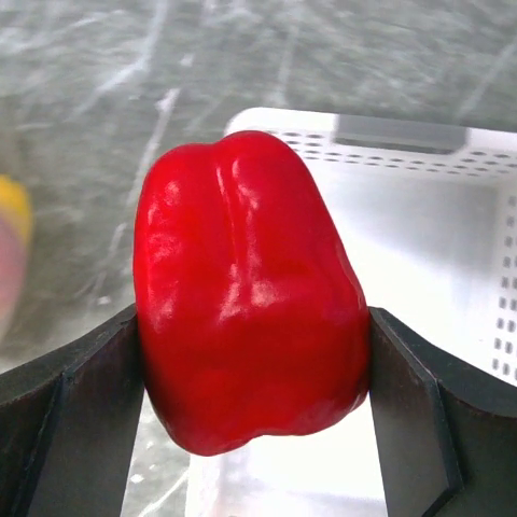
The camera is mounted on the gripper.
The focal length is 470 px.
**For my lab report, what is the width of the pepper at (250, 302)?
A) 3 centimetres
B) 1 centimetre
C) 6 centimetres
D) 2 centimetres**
C) 6 centimetres

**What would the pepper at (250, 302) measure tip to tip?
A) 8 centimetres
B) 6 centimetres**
A) 8 centimetres

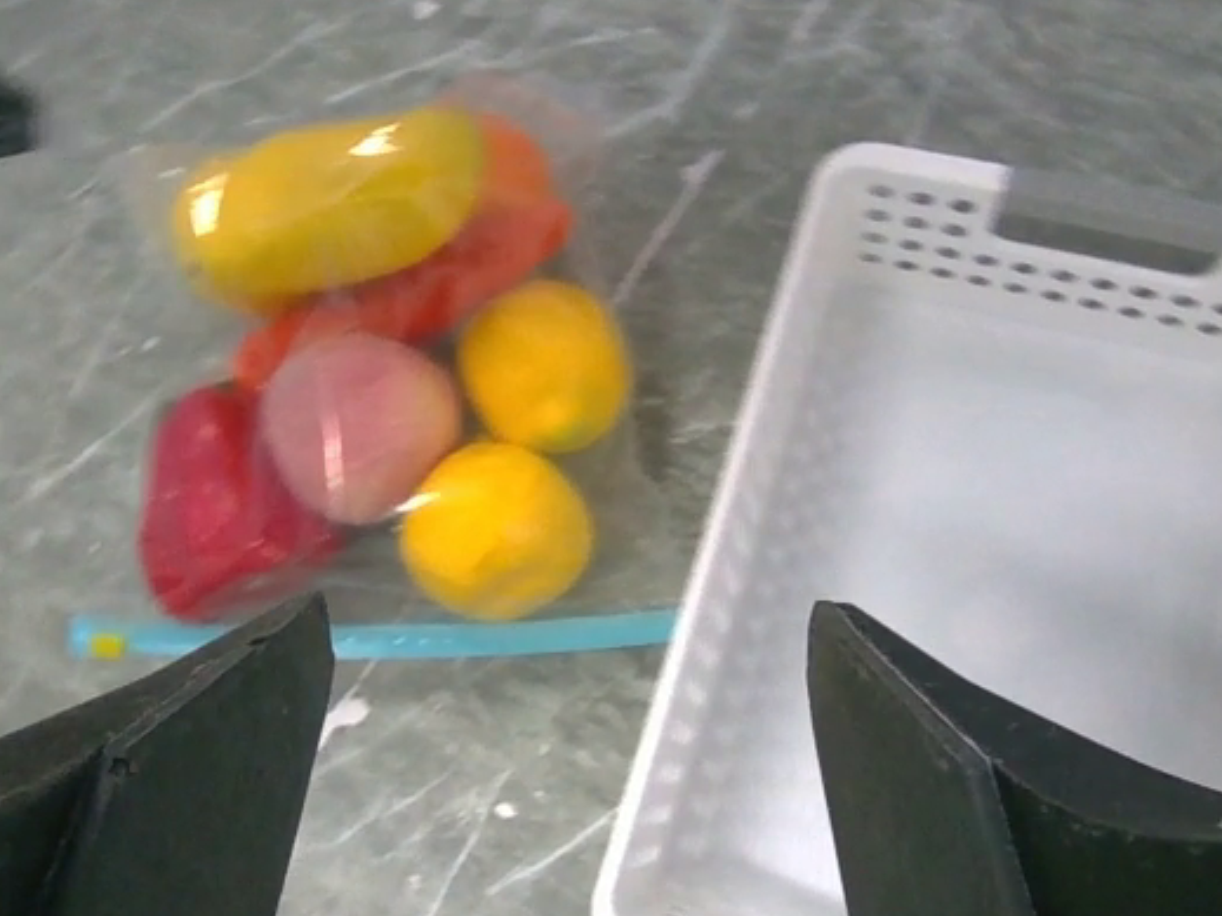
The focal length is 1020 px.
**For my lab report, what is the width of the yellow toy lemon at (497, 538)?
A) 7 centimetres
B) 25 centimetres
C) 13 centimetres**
A) 7 centimetres

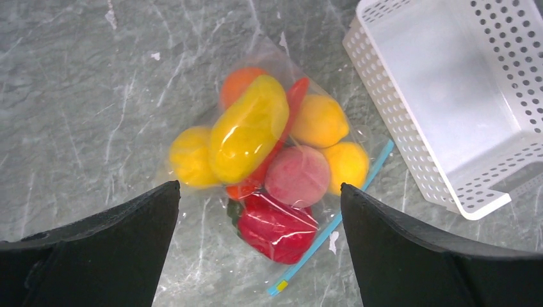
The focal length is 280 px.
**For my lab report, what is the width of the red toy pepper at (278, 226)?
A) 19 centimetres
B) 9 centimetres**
B) 9 centimetres

